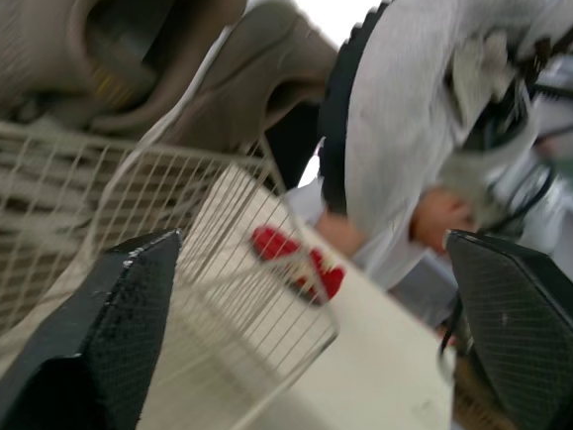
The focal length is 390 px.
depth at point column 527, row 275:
0.07 m.
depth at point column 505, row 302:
0.08 m.
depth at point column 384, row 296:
0.82 m.
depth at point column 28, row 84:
0.14 m.
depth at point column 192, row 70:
0.18 m.
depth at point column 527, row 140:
0.21 m.
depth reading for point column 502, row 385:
0.08 m.
